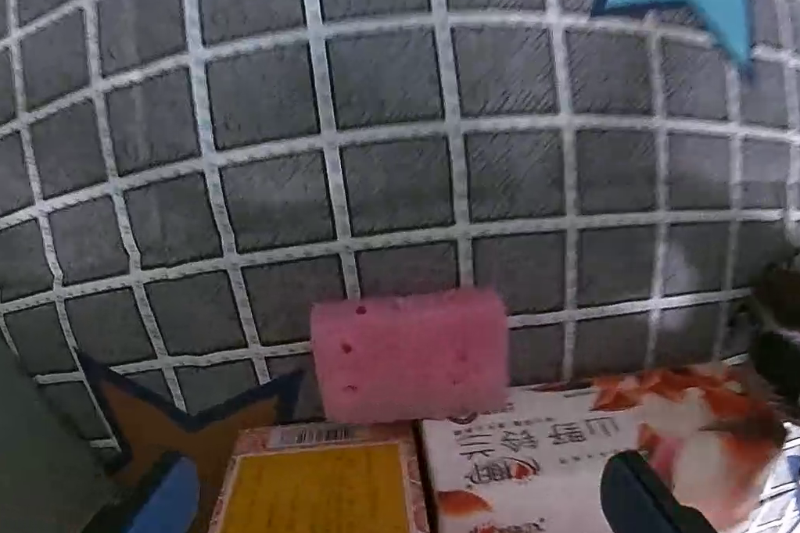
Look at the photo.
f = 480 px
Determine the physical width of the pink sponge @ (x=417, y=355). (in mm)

52

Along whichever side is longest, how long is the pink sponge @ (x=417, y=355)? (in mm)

78

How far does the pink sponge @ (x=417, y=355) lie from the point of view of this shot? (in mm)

190

